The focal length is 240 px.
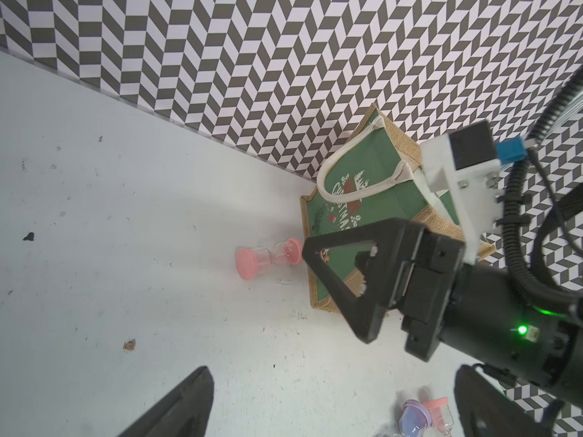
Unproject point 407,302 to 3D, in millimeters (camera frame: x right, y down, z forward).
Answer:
(69, 46, 137)

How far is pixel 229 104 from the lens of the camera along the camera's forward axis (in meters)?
0.49

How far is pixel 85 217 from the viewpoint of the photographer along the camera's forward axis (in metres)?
0.32

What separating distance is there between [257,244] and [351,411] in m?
0.27

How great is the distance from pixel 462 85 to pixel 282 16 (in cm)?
40.9

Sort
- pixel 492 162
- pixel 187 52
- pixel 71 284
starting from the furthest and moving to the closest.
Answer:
pixel 187 52 > pixel 71 284 > pixel 492 162

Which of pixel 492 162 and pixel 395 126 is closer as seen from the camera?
pixel 492 162

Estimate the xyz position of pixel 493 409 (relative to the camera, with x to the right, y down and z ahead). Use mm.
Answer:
(56, 50, 61)

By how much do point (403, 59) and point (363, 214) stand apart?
0.33 m

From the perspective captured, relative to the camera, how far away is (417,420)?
1.151ft

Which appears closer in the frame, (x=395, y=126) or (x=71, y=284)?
(x=71, y=284)

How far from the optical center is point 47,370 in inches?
8.93

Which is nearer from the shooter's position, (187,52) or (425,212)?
(425,212)

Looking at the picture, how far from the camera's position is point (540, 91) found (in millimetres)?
551

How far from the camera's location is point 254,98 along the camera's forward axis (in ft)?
1.59

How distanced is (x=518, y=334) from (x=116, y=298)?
35.1 centimetres

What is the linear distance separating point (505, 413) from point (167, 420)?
93 millimetres

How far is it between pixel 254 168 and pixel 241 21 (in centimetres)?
22.4

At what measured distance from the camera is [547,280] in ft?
0.39

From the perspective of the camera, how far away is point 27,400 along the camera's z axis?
8.38 inches

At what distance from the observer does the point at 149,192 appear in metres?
0.38

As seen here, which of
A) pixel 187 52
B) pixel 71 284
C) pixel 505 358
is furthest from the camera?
pixel 187 52

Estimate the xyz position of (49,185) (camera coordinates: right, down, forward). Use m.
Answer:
(-0.285, -0.035, 0.320)
